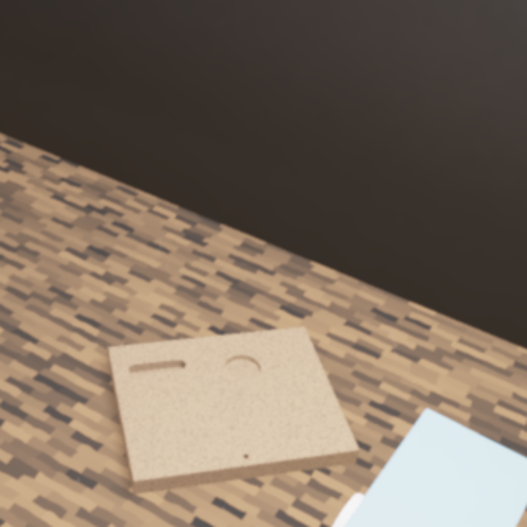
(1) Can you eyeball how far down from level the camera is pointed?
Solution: 38°
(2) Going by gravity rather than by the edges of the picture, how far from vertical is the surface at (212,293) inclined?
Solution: 90°
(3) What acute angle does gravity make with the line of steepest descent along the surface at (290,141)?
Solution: 0°
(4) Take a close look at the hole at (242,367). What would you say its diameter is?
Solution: 3 cm
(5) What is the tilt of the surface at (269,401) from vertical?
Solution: 90°
